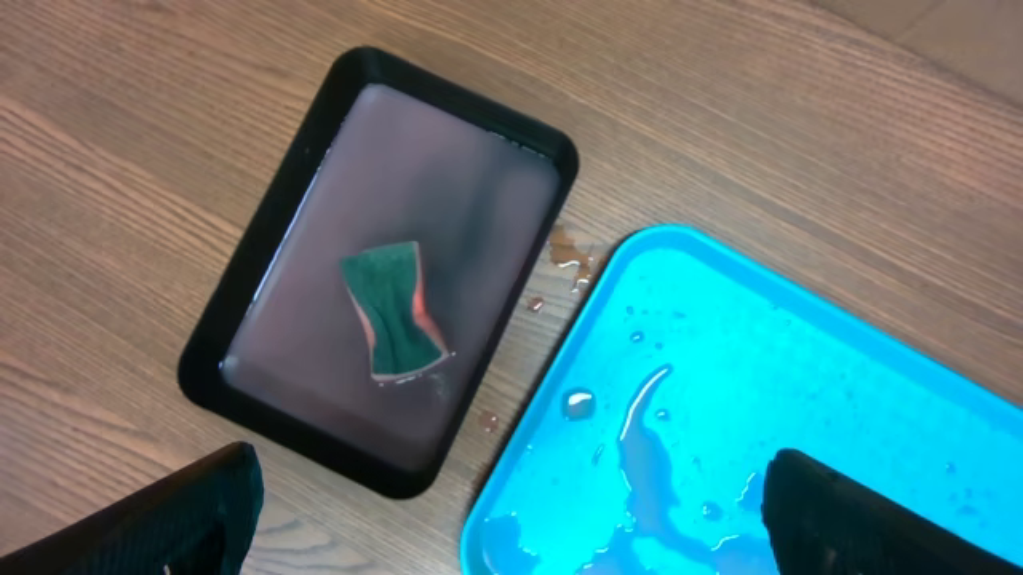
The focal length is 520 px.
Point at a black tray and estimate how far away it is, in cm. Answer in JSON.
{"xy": [363, 69], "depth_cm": 38.1}
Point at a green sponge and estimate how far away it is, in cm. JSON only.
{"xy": [381, 272], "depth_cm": 35.6}
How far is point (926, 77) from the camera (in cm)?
40.9
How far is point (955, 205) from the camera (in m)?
0.40
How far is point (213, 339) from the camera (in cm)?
36.4
